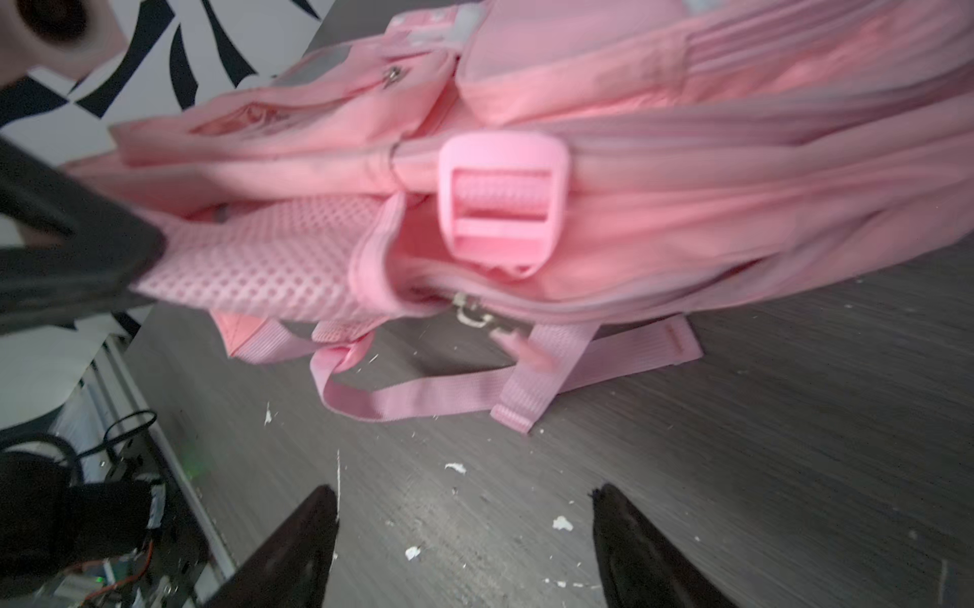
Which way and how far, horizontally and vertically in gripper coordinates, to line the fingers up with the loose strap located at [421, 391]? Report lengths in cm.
left: 4.8 centimetres, down: 8.7 centimetres
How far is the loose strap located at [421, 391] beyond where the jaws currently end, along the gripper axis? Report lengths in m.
0.148 metres
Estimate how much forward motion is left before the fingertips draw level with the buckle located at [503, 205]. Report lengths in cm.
3.7 centimetres
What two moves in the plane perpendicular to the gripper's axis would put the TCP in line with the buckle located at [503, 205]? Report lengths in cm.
right: 0.3 centimetres, up: 6.8 centimetres
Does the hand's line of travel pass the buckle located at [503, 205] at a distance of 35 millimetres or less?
no
